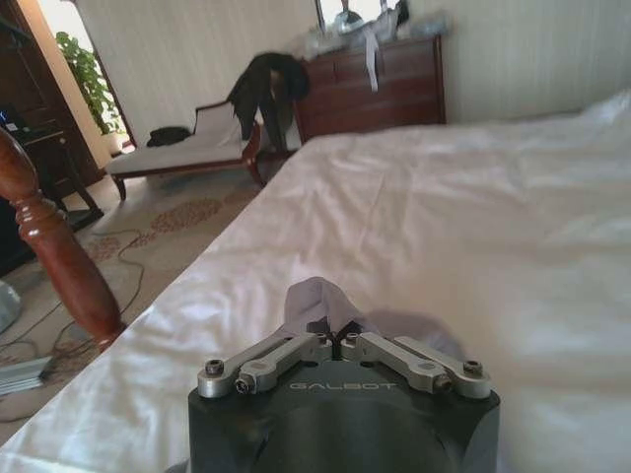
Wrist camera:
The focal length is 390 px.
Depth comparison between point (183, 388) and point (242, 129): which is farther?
Between point (183, 388) and point (242, 129), the object deeper in the scene is point (242, 129).
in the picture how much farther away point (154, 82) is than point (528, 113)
Subtracting the depth of point (528, 113) from that of point (154, 82) gives 2.8 feet.
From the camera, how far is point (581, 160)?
Seen from the camera, point (581, 160) lies at a depth of 3.3 feet.
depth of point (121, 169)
The distance between the camera and point (121, 169) comes out to 12.0 feet.
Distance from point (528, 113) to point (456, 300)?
The distance separating point (456, 300) and point (528, 113) is roughly 10.1 feet.
